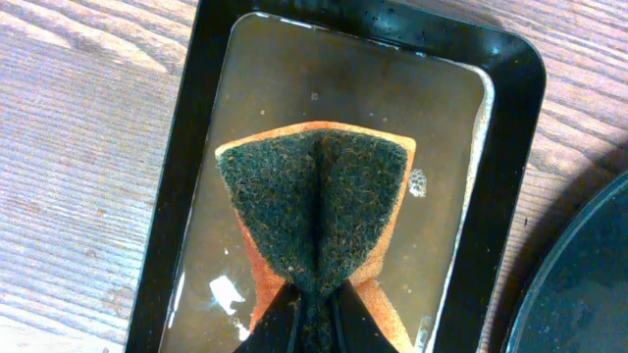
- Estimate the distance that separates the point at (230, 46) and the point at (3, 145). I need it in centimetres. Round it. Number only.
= 15
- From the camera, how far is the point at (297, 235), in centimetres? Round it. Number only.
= 8
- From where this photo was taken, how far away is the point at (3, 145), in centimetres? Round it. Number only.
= 19
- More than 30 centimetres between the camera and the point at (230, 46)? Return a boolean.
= false
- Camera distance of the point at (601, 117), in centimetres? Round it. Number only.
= 21
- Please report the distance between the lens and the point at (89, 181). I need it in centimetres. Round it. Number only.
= 20
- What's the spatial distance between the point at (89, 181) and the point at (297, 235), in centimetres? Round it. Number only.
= 18
